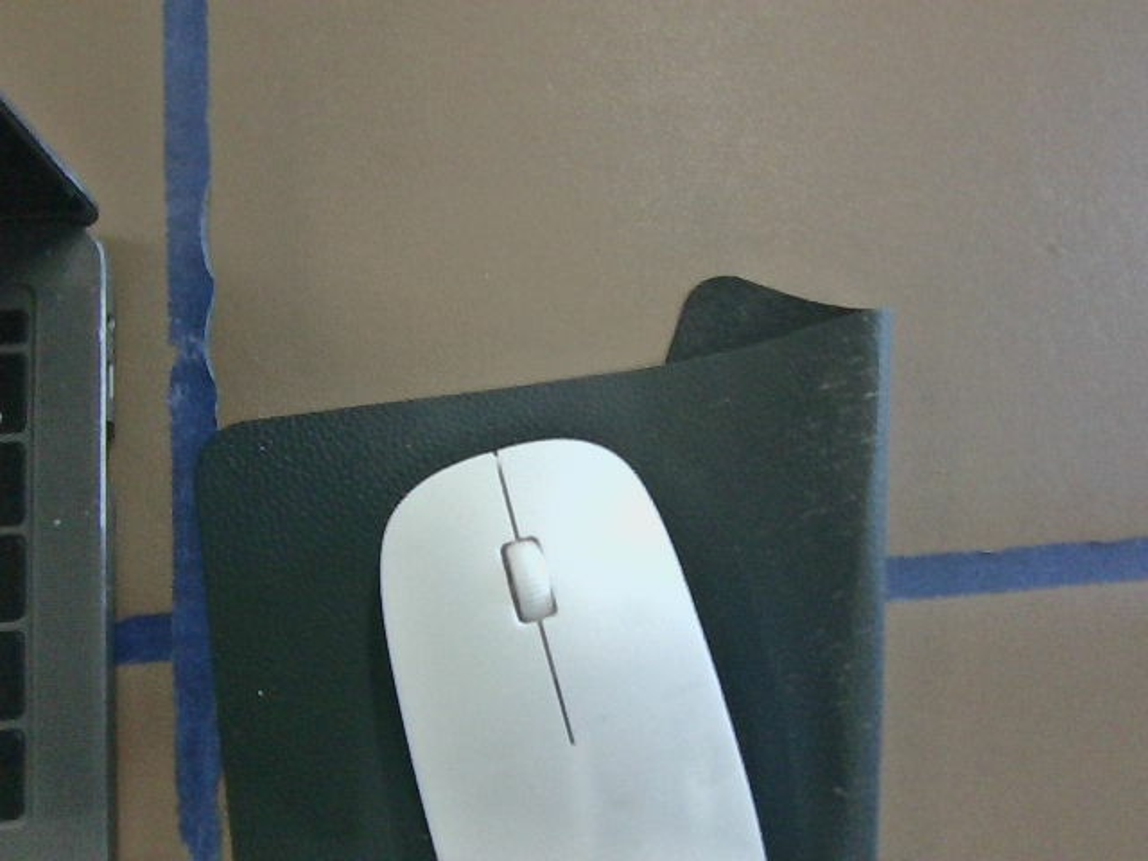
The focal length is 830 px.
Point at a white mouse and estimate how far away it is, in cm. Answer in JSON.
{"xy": [558, 682], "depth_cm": 15.6}
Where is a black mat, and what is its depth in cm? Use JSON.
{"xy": [790, 540], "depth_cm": 18.2}
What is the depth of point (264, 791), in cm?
16.6
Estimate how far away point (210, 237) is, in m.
0.183
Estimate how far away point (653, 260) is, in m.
0.191
